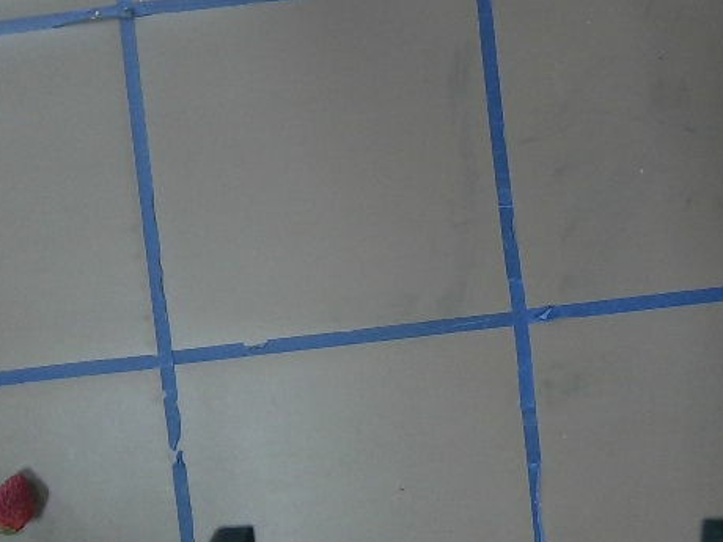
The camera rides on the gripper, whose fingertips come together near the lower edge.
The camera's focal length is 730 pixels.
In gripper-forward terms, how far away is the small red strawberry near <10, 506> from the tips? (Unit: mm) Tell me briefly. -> Approx. 302 mm.
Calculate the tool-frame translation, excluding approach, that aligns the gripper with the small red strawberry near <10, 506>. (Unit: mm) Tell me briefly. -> Move 283 mm to the left and 125 mm down.
